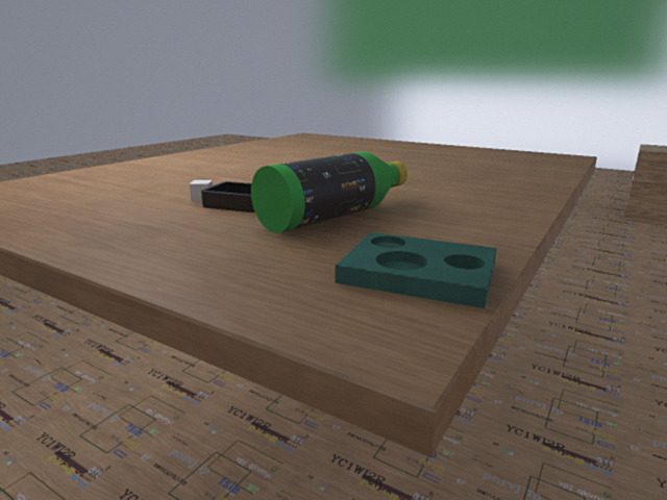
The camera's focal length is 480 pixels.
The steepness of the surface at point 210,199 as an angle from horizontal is 90 deg.
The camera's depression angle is 20 deg.
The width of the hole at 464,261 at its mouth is 3.0 centimetres.
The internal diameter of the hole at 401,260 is 3.9 centimetres.
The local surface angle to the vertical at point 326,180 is 30 deg.
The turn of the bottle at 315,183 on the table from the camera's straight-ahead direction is 46 deg.
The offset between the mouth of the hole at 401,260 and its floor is 0.9 centimetres.
